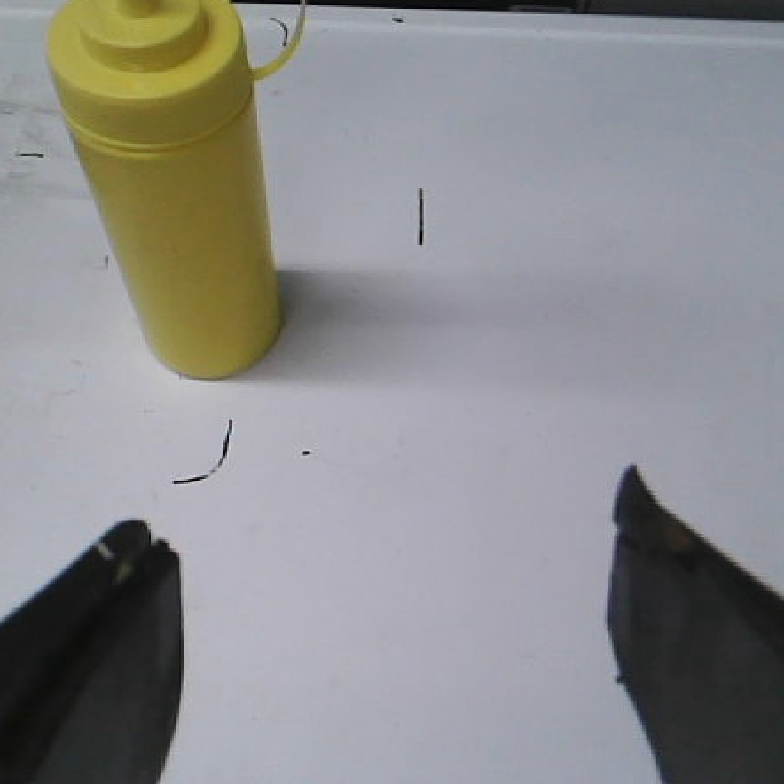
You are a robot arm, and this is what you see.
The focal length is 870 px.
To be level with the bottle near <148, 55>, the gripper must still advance 172 millimetres.
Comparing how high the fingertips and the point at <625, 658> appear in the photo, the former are higher.
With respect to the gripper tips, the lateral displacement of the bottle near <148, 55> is 70 millimetres to the left.
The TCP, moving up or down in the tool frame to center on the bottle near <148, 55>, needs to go 58 millimetres up.
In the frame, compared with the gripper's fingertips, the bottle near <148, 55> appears higher.
